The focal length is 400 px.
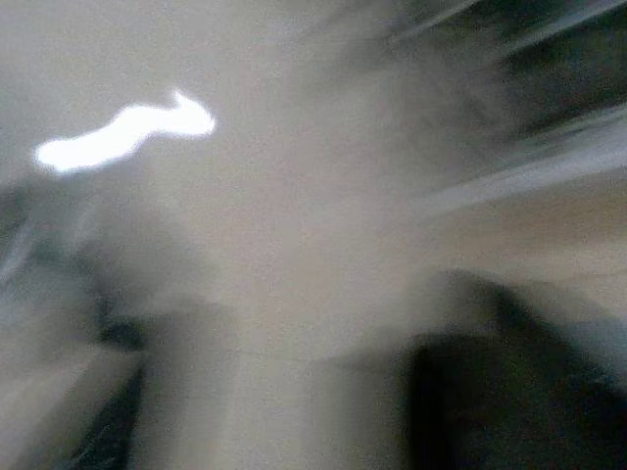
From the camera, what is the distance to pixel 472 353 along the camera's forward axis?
12.1 centimetres

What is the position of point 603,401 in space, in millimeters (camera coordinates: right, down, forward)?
(51, 29, 69)

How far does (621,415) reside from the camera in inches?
2.56

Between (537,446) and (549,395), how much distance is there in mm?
11

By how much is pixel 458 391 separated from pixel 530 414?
0.046 metres

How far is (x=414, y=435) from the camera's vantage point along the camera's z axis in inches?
6.40

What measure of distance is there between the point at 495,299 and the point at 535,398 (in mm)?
45

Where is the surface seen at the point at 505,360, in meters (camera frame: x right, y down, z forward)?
(0.047, 0.031, 0.097)

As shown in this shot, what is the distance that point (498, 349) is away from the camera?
10.6cm

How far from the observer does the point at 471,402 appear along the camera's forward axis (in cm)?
10.8

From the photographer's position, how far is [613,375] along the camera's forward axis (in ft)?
0.256

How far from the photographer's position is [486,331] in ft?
0.384

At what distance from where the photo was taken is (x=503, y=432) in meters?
0.080

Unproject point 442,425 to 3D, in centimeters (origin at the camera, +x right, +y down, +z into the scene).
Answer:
(4.0, 5.8, 12.0)

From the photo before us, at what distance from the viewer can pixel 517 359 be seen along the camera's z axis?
0.300 ft

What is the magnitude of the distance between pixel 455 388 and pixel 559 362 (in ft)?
0.138

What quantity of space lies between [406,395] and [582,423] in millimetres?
112
